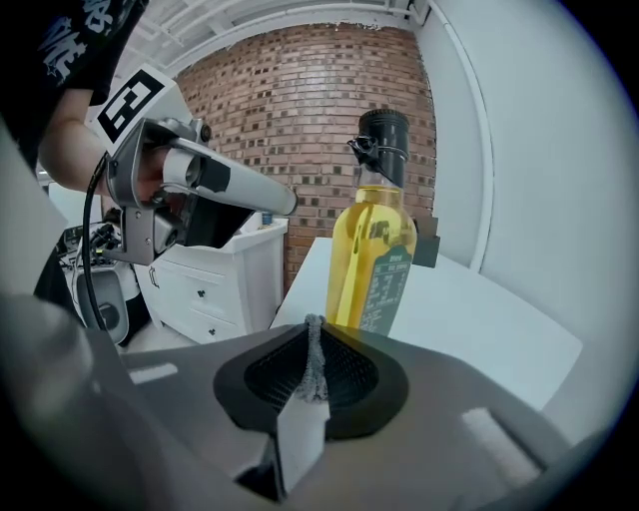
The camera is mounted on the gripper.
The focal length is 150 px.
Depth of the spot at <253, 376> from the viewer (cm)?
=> 5.2 cm
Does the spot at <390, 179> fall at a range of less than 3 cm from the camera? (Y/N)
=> N
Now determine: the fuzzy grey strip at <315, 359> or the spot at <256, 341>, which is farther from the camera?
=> The fuzzy grey strip at <315, 359>
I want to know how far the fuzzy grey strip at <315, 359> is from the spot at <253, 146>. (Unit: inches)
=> 40.1 in
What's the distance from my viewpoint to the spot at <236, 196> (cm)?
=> 8.2 cm
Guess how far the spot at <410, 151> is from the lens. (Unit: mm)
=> 635 mm
